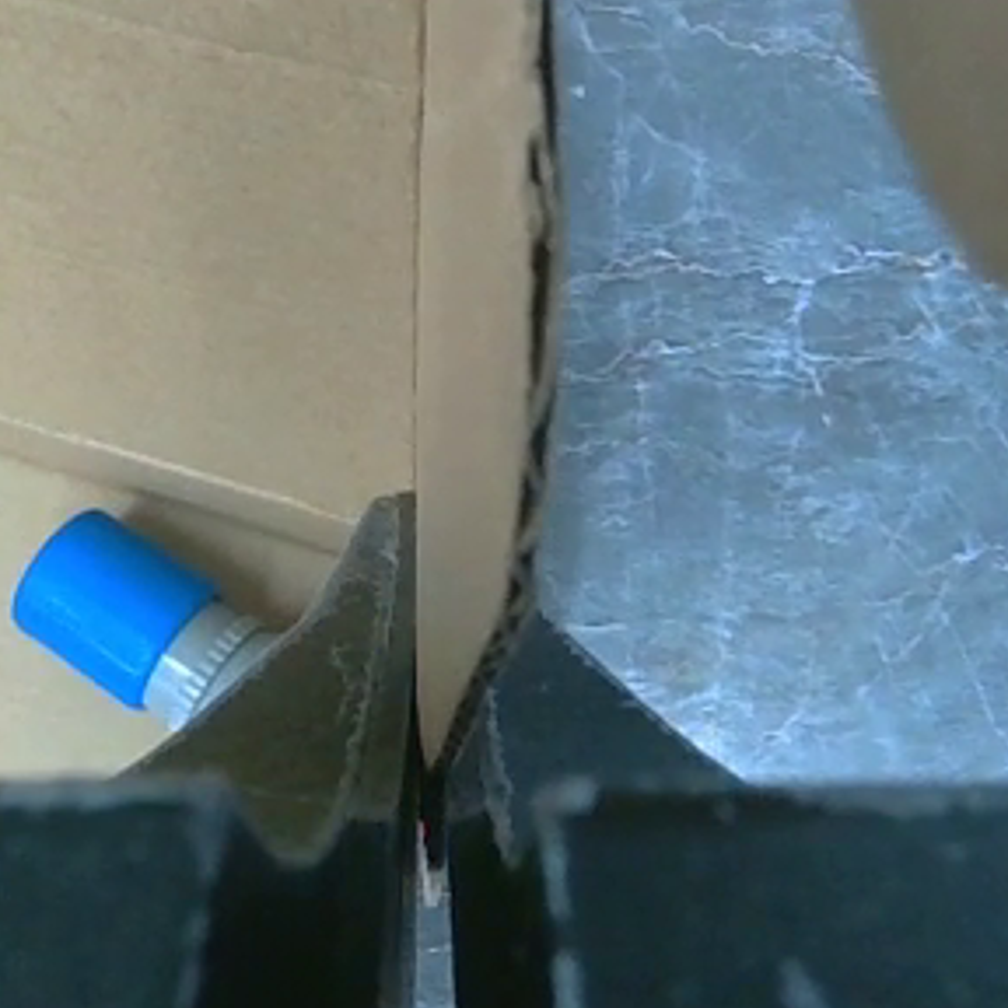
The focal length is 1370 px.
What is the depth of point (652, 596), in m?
0.272
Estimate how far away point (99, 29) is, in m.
0.161
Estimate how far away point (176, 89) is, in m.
0.166
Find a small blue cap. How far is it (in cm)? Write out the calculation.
Pixel: (103, 600)
Edge pixels: (68, 661), (146, 545)
Size in pixels = sqrt((146 - 68)**2 + (661 - 545)**2) = 140 px
Physical size ~ 2.5 cm
Distance from the camera = focal length * physical size / size in pixels = 1370 * 2.5 / 140 = 24.5 cm
